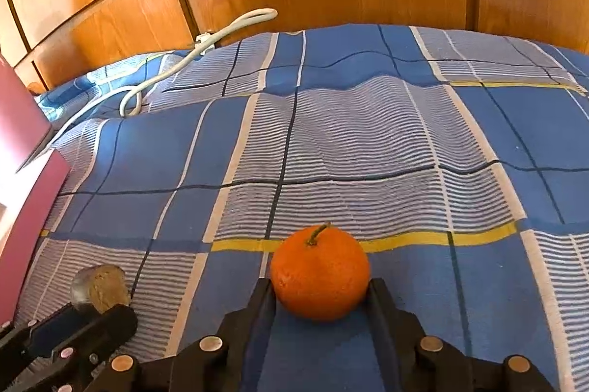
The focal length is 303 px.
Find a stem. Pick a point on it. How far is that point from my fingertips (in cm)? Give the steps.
Where the fingertips would meet: at (322, 289), depth: about 12.9 cm
Stem: at (312, 238), depth: about 11.1 cm
Ahead = object depth - fingertip depth = 11.1 - 12.9 = -1.8 cm
Right of the fingertips: about -0.4 cm
Down from the fingertips: about -2.4 cm
Straight-line distance = sqrt(ahead^2 + right^2 + down^2) = sqrt((-1.8)^2 + (-0.4)^2 + (-2.4)^2) = 3.0 cm
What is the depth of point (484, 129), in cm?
18.3
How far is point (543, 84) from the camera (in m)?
0.215
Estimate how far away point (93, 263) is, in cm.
15.9
